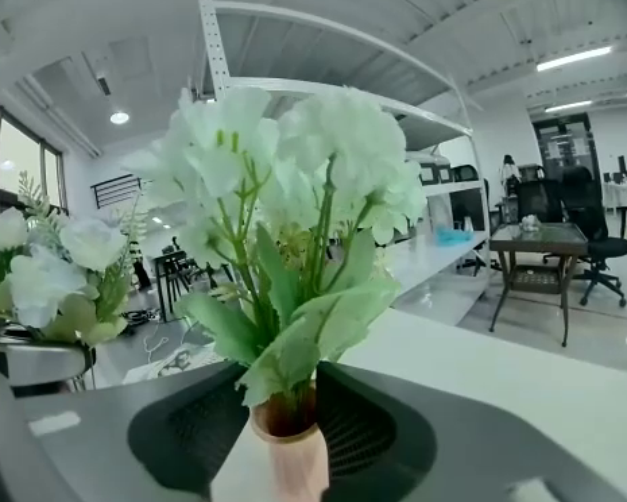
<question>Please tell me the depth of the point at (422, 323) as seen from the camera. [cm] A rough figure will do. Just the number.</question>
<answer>36</answer>
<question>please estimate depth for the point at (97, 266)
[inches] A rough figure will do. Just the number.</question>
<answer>4</answer>
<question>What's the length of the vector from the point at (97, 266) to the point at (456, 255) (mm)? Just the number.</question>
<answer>1436</answer>
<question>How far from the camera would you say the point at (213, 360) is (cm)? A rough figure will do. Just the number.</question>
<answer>32</answer>
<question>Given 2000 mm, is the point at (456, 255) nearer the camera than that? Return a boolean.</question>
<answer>True</answer>
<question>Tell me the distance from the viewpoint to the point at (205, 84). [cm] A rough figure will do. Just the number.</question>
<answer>84</answer>
